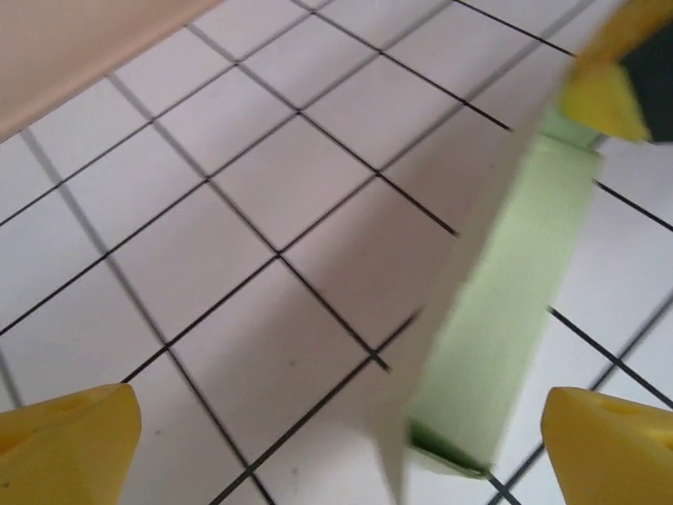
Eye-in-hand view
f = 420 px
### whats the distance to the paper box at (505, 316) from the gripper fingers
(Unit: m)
Roughly 0.095m.

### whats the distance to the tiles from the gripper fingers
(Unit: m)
Roughly 0.270m.

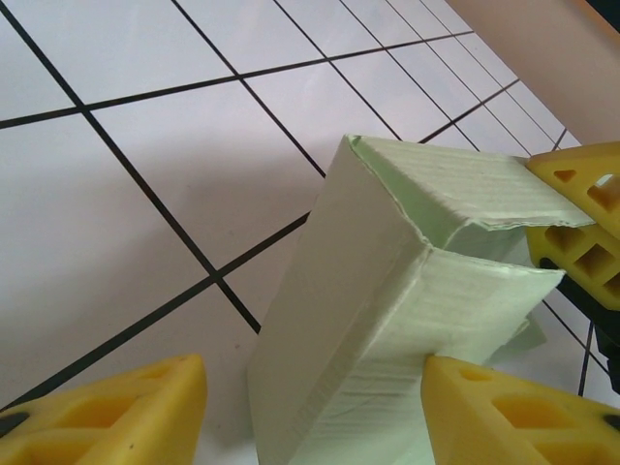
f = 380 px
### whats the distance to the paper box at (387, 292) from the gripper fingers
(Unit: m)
Roughly 0.032m.

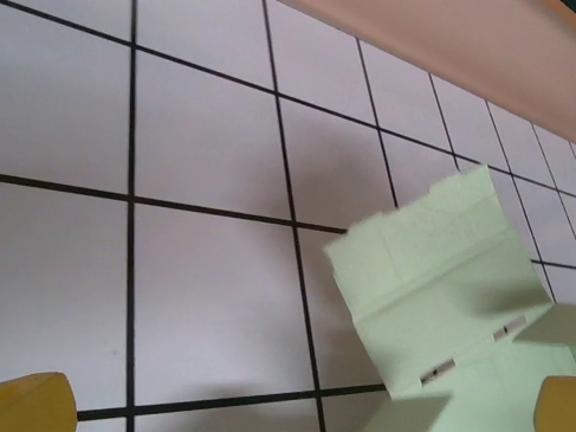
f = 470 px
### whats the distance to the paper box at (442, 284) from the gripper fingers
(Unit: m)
Roughly 0.153m.

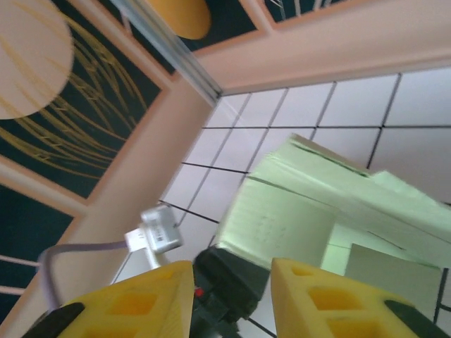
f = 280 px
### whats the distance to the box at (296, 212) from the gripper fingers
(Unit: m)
Roughly 0.051m.

